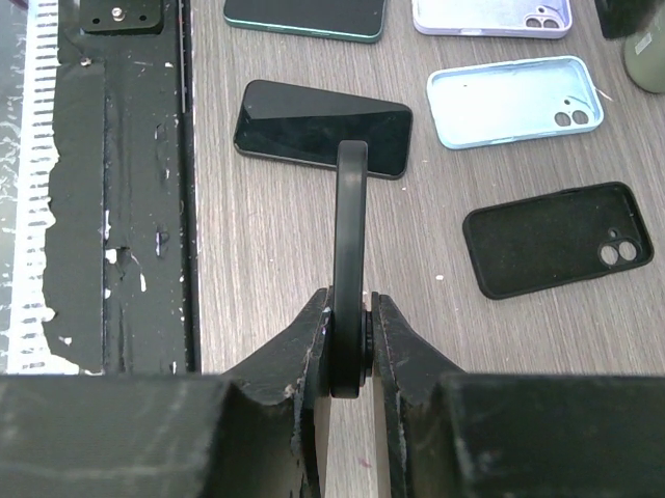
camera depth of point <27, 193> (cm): 37.4
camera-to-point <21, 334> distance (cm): 34.6
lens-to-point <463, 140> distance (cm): 38.5
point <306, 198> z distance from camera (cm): 37.6
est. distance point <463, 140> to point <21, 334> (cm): 38.2
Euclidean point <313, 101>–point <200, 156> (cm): 10.7
